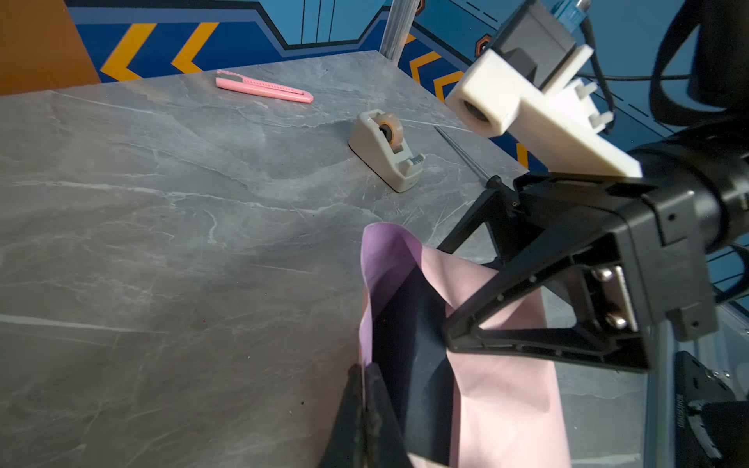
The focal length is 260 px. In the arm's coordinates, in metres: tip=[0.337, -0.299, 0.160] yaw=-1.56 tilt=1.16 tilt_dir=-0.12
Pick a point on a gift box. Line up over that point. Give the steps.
Gift box: pixel (417, 364)
Where the gripper would land: (308, 421)
Gap right in the image ≈ 0.036 m
Gap up in the image ≈ 0.013 m
Image right, in the arm's axes = (cos(yaw), sin(yaw)) = (cos(-1.56), sin(-1.56)) = (0.011, -1.000)
Image up, in the arm's axes = (-sin(yaw), cos(yaw)) = (1.000, 0.011)
Move = gap right × image right + gap up × image up = 0.036 × (0.011, -1.000) + 0.013 × (1.000, 0.011) = (0.013, -0.036) m
New position = tip + move = (0.337, -0.299) + (0.013, -0.036) = (0.350, -0.335) m
Distance to move = √(0.013² + (-0.036)²) = 0.038 m
Already lined up (within 0.02 m)? 0.038 ≥ 0.02, so no
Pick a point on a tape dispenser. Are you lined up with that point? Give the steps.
Tape dispenser: pixel (386, 162)
Where the gripper would land: (308, 421)
Gap right in the image ≈ 0.069 m
Gap up in the image ≈ 0.279 m
Image right, in the arm's axes = (cos(yaw), sin(yaw)) = (cos(-1.56), sin(-1.56)) = (0.011, -1.000)
Image up, in the arm's axes = (-sin(yaw), cos(yaw)) = (1.000, 0.011)
Move = gap right × image right + gap up × image up = 0.069 × (0.011, -1.000) + 0.279 × (1.000, 0.011) = (0.280, -0.066) m
New position = tip + move = (0.337, -0.299) + (0.280, -0.066) = (0.617, -0.365) m
Distance to move = √(0.280² + (-0.066)²) = 0.288 m
Lined up (within 0.02 m)? 0.288 ≥ 0.02, so no
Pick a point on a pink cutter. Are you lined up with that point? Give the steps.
Pink cutter: pixel (264, 87)
Where the gripper would land: (308, 421)
Gap right in the image ≈ -0.118 m
Gap up in the image ≈ 0.396 m
Image right, in the arm's axes = (cos(yaw), sin(yaw)) = (cos(-1.56), sin(-1.56)) = (0.011, -1.000)
Image up, in the arm's axes = (-sin(yaw), cos(yaw)) = (1.000, 0.011)
Move = gap right × image right + gap up × image up = -0.118 × (0.011, -1.000) + 0.396 × (1.000, 0.011) = (0.395, 0.122) m
New position = tip + move = (0.337, -0.299) + (0.395, 0.122) = (0.732, -0.177) m
Distance to move = √(0.395² + 0.122²) = 0.413 m
Lined up (within 0.02 m)? 0.413 ≥ 0.02, so no
